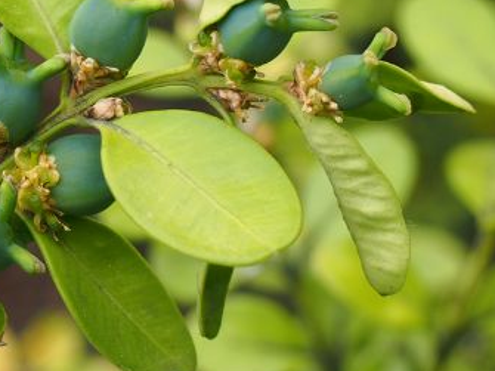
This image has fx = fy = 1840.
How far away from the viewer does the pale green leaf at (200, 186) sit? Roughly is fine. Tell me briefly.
Its depth is about 18 centimetres.

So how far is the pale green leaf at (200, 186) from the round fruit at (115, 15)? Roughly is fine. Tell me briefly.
About 2 centimetres apart.

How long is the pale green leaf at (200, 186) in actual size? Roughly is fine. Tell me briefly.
Estimated 2 centimetres.

